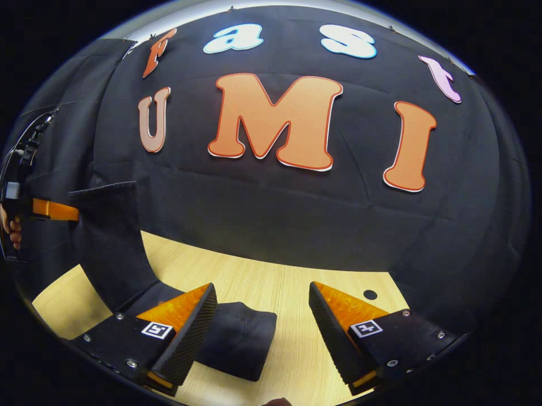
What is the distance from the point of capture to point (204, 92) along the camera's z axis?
407 millimetres

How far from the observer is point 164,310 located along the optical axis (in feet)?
0.28

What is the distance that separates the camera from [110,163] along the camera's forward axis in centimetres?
55.9

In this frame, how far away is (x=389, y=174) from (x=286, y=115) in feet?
1.09

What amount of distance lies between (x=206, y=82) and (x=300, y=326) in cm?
79.5

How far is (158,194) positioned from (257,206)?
372 mm

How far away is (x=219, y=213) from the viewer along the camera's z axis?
1.819 ft

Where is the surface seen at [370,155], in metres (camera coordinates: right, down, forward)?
(0.268, -0.145, 0.418)

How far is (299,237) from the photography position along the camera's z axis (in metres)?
0.55

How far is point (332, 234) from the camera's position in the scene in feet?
1.73

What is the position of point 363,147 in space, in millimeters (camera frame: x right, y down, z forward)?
(245, -166, 414)

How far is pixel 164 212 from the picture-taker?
59.2 cm

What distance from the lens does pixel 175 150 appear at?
19.36 inches

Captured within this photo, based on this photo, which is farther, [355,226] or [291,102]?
[355,226]

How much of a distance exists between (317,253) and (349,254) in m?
0.11

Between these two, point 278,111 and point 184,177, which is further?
point 184,177

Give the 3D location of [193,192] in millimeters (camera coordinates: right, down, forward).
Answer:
(-245, -39, 539)

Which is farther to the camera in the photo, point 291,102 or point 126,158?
point 126,158

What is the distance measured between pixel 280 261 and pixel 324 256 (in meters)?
0.15

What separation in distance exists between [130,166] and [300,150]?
0.64 meters

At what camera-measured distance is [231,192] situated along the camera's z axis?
0.52m
